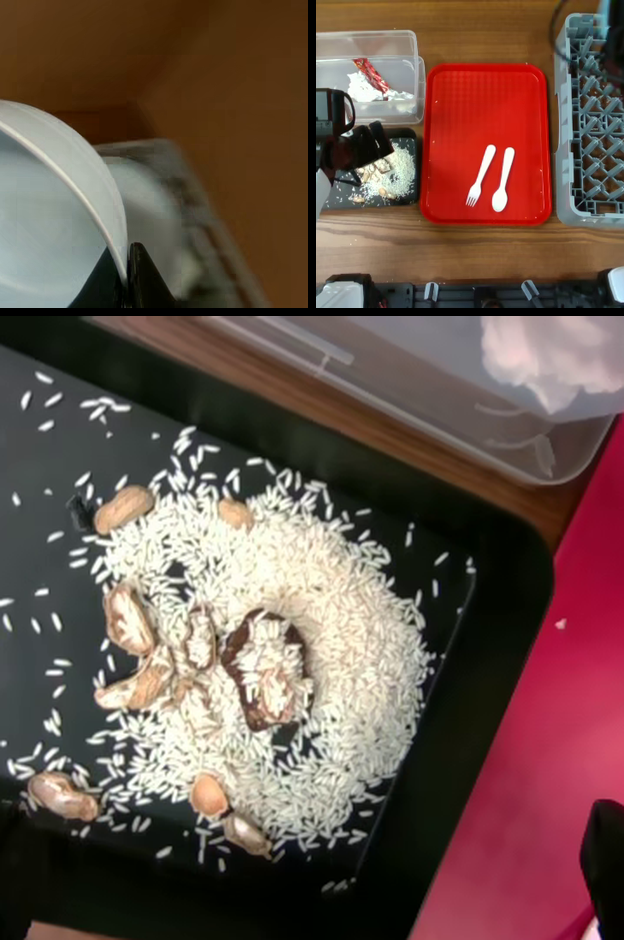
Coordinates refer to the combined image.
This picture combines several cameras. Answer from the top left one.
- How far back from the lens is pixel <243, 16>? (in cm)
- I'd estimate 41.3cm.
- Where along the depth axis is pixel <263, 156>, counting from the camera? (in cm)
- Roughly 43.7cm from the viewpoint.
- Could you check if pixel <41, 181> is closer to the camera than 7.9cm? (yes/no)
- No.
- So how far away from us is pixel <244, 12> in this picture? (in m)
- Around 0.412m.
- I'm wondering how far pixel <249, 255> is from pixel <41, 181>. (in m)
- About 0.435m, straight-line.
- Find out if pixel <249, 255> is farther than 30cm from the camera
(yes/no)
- Yes.
